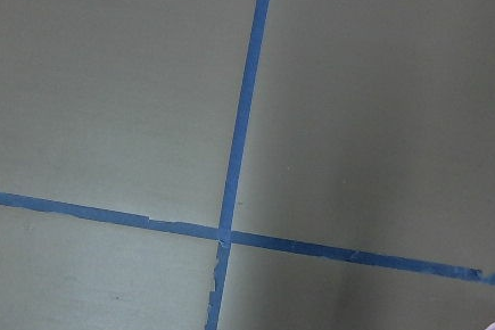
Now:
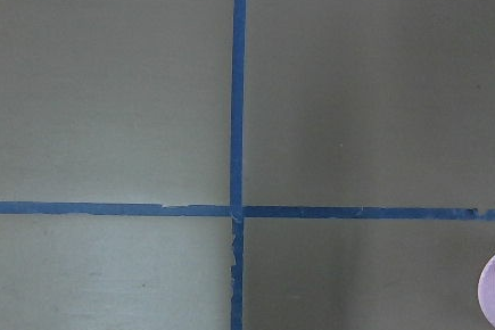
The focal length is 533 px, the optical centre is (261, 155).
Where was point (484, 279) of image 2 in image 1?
out of view
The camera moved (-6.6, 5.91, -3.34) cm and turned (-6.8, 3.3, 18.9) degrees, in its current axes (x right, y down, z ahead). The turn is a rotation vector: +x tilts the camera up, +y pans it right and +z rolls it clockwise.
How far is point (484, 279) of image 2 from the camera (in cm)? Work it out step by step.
Match in image 1: out of view, so can't triangulate
Depth ~ 47.6 cm
